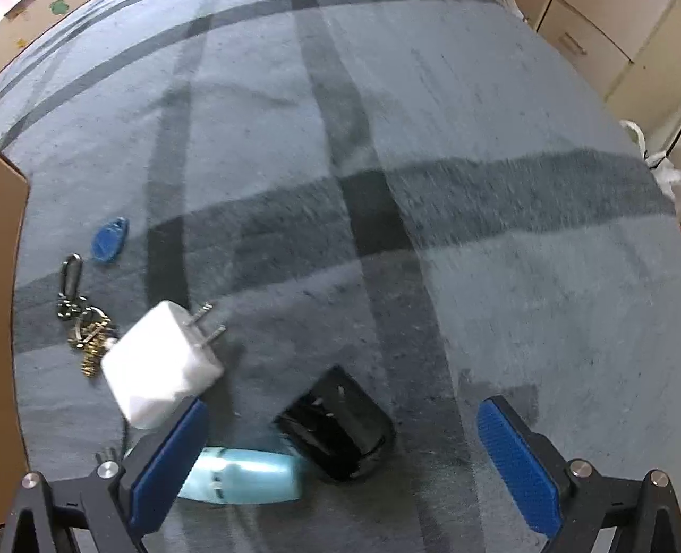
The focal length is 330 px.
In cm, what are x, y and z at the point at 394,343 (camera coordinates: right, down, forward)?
(2.4, 2.9, 14.0)

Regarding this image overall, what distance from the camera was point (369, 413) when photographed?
112mm

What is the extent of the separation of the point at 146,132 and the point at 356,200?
17.4cm

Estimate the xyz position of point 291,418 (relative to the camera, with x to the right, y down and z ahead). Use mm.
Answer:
(-18, 51, 109)

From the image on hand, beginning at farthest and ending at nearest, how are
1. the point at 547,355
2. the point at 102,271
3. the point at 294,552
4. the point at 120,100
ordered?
the point at 120,100
the point at 102,271
the point at 547,355
the point at 294,552

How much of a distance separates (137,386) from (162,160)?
146mm

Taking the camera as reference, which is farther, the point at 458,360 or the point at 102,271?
the point at 102,271

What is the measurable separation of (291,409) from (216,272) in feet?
0.267

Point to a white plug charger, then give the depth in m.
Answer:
(160,362), 0.124 m

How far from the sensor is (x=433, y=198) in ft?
0.542

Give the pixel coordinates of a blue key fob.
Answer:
[110, 238]

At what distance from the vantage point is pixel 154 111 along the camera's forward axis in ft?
0.682

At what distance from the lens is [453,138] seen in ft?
0.588

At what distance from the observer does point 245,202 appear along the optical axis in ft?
0.556

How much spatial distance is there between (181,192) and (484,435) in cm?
19.7

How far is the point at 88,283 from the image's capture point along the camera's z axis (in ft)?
0.526

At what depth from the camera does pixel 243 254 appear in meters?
0.159

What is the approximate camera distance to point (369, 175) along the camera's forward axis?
0.172 m

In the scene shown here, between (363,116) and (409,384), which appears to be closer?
(409,384)
